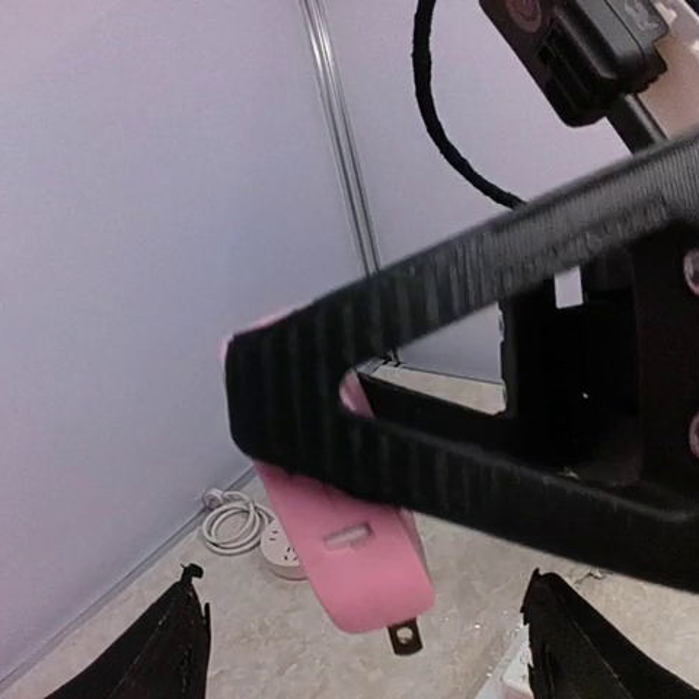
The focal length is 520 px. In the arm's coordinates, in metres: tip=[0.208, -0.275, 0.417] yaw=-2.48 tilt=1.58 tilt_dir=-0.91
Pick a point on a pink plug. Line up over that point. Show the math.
Pink plug: at (357, 545)
Where the gripper would land: (364, 604)
Gap right in the image ≈ 0.004 m
Gap up in the image ≈ -0.007 m (as if seen from straight overhead; perspective puts the point's pixel above the landing spot)
Image right, in the arm's axes = (cos(yaw), sin(yaw)) = (cos(-2.48), sin(-2.48)) = (-0.789, -0.614)
Image up, in the arm's axes = (-sin(yaw), cos(yaw)) = (0.614, -0.789)
Move = gap right × image right + gap up × image up = 0.004 × (-0.789, -0.614) + (-0.007) × (0.614, -0.789) = (-0.007, 0.003) m
New position = tip + move = (0.208, -0.275) + (-0.007, 0.003) = (0.201, -0.272) m
Distance to move = √((-0.007)² + 0.003²) = 0.008 m
Lined up to begin with (within 0.02 m)? 0.008 < 0.02, so yes
